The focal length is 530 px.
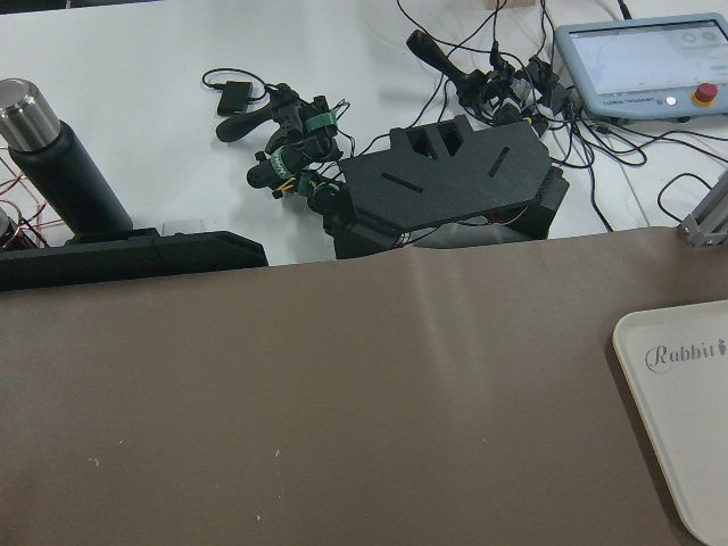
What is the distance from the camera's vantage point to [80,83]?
2.938ft

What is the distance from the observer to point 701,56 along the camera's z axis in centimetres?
87.3

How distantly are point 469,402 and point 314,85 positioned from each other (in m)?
0.614

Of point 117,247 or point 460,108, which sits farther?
point 460,108

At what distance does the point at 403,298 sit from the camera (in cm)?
56.2

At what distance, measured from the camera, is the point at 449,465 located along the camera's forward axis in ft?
1.562

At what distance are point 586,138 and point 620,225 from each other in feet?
0.542

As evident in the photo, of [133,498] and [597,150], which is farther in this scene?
[597,150]

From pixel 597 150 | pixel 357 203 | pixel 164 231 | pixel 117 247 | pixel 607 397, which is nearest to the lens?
pixel 607 397

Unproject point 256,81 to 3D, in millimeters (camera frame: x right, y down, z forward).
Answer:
(-183, -331, 898)

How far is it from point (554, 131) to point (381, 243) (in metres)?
0.412

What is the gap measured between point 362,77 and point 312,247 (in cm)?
35.3

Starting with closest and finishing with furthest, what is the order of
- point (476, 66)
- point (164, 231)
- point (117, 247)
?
1. point (117, 247)
2. point (164, 231)
3. point (476, 66)

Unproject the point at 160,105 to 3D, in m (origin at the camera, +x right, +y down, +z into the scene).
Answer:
(-0.335, -0.281, 0.869)

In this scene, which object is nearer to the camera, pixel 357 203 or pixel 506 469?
pixel 506 469

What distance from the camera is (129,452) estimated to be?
0.484 metres

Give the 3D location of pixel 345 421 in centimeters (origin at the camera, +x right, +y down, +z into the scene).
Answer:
(-1.8, 13.7, 49.7)

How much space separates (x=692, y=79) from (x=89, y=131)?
967 millimetres

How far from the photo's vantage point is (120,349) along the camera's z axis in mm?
536

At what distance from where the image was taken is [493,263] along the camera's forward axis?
1.913 ft

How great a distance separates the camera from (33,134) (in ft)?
1.823

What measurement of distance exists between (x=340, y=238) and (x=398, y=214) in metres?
0.087

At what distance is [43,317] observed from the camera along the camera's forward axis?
555 millimetres
